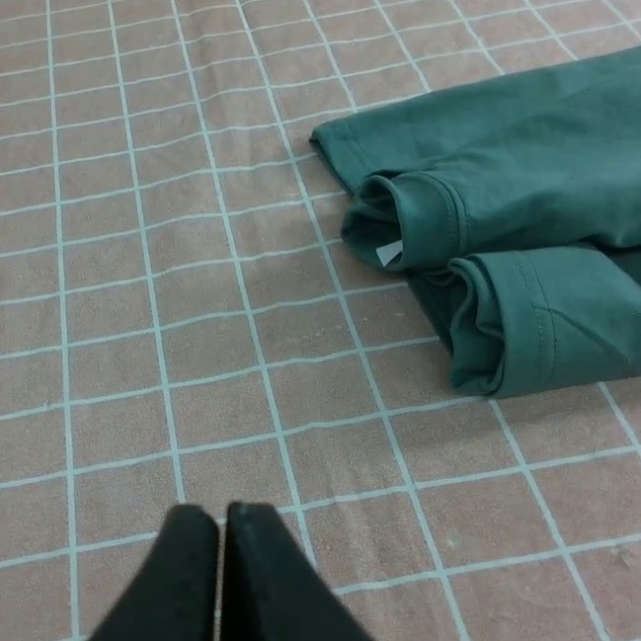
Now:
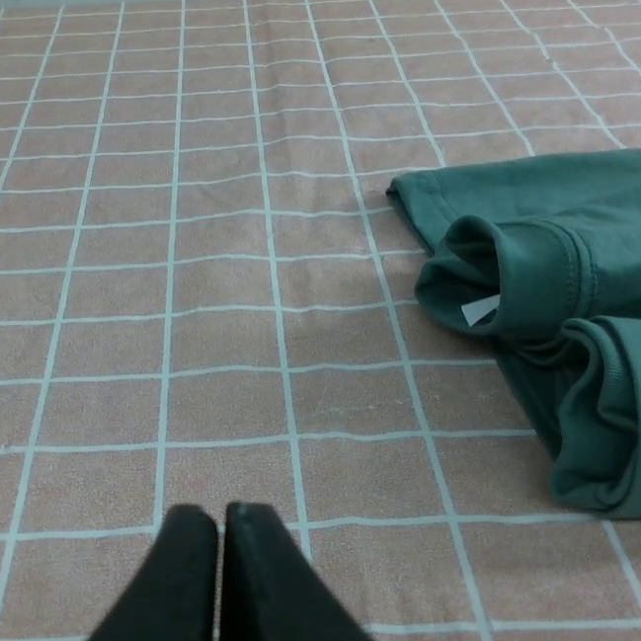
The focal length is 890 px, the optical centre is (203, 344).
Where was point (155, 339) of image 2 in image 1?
[143, 299]
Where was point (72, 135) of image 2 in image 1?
[31, 110]
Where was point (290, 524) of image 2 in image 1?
[270, 434]
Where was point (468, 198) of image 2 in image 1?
[376, 139]
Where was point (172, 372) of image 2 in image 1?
[162, 326]
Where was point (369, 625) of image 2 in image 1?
[334, 498]
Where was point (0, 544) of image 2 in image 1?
[63, 479]
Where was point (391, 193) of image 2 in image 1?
[313, 141]
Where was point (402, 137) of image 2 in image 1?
[317, 80]
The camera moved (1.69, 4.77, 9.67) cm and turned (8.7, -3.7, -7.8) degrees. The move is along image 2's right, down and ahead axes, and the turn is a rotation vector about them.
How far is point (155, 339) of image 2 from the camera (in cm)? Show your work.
Match in image 1: (143, 299)
Lens distortion: small
With the camera's turn undone = (143, 299) rotated by (-8.7, 3.7, 7.8) degrees = (198, 430)
Disparity in y = 430 - 339 = 91 px
Pixels from centre = 430 - 344 = 86 px
Depth = (focal length * move down - pixels from centre * move ahead) / disparity = (890 * 4.77 - 86 * 9.67) / 91 = (4245.3 - 831.62) / 91 = 3413.68 / 91 = 37.5 cm
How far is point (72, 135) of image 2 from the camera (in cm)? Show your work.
Match in image 1: (31, 110)
Lens distortion: small
With the camera's turn undone = (31, 110) rotated by (-8.7, 3.7, 7.8) degrees = (117, 235)
Disparity in y = 235 - 135 = 100 px
Pixels from centre = 235 - 344 = -109 px
Depth = (focal length * move down - pixels from centre * move ahead) / disparity = (890 * 4.77 - (-109) * 9.67) / 100 = (4245.3 - (-1054.03)) / 100 = 5299.33 / 100 = 53.0 cm
